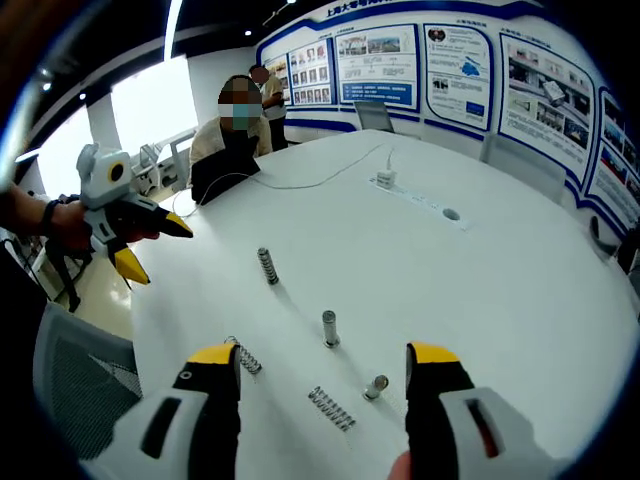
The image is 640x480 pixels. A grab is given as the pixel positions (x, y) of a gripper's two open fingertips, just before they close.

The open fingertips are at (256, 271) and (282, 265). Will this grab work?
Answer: Yes

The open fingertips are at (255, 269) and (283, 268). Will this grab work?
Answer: Yes

